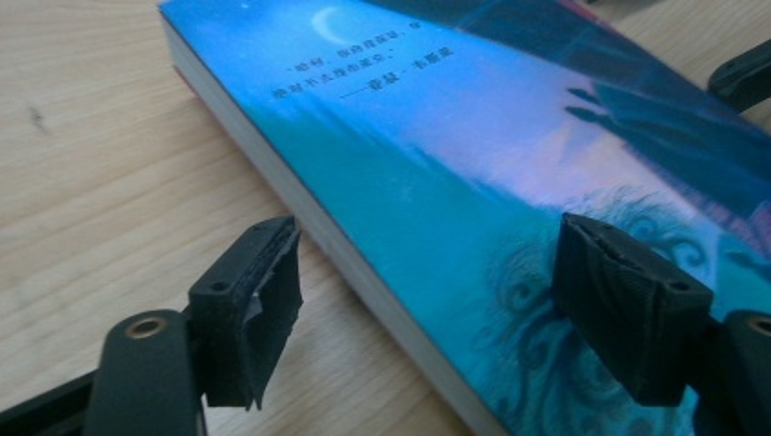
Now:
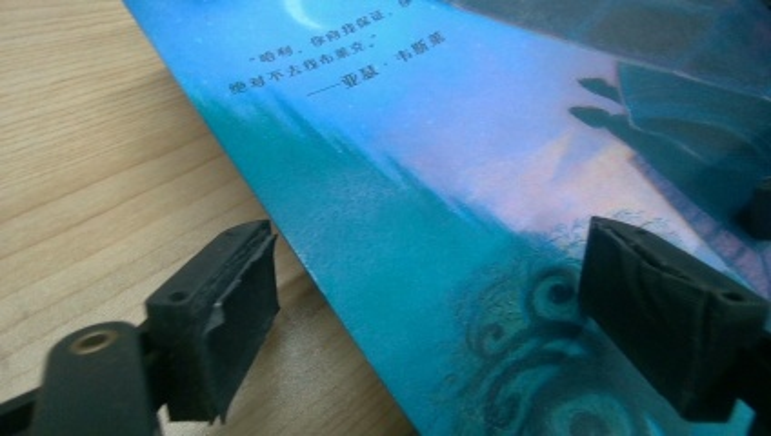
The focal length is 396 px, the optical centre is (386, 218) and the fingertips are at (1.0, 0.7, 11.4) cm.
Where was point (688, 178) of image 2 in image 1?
[671, 163]
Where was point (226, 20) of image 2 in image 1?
[263, 38]
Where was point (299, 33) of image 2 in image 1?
[327, 47]
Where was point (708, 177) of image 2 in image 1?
[685, 162]
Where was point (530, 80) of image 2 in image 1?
[527, 85]
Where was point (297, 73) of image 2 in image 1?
[329, 80]
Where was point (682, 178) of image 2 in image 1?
[667, 162]
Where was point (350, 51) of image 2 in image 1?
[372, 61]
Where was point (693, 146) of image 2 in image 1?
[667, 140]
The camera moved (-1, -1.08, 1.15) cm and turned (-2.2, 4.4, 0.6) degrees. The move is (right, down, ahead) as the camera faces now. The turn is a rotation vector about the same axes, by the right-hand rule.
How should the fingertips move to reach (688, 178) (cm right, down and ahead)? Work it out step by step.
In image 1: (671, 163)
Lens distortion: small
With the camera's turn undone = (671, 163) rotated by (2.2, -4.4, -0.6) degrees = (628, 148)
Parallax in x = 628 - 688 = -60 px
Pixels from centre = 628 - 386 = 242 px
Depth = (focal length * move right - pixels from centre * move ahead) / parallax = (396 * (-1) - 242 * 1.15) / (-60) = (-396 - 278.3) / (-60) = -674.3 / (-60) = 11.2 cm
Right of the camera = (x - centre x) * depth / focal length = (688 - 386) * 11.2 / 396 = 8.5 cm
Down from the camera = (y - centre y) * depth / focal length = (178 - 218) * 11.2 / 396 = -1.1 cm
Offset = (right, down, depth) - fingertips = (8.5, -1.1, 11.2) - (1.0, 0.7, 11.4) = (7.5, -1.8, -0.2) cm
If I closed now, would that point be between the fingertips? no
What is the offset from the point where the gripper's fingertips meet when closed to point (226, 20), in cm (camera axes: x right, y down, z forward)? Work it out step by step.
In image 1: (263, 38)
Lens distortion: small
With the camera's turn undone = (263, 38) rotated by (2.2, -4.4, -0.6) degrees = (224, 15)
Parallax in y = 15 - 20 = -5 px, too small to triangulate
Depth by eye ≈ 11.8 cm
Right of the camera = (x - centre x) * depth / focal length = (226 - 386) * 11.8 / 396 = -4.8 cm
Down from the camera = (y - centre y) * depth / focal length = (20 - 218) * 11.8 / 396 = -5.9 cm
Offset = (right, down, depth) - fingertips = (-4.8, -5.9, 11.8) - (1.0, 0.7, 11.4) = (-5.8, -6.6, 0.4) cm
If I closed now, would that point be between the fingertips? no
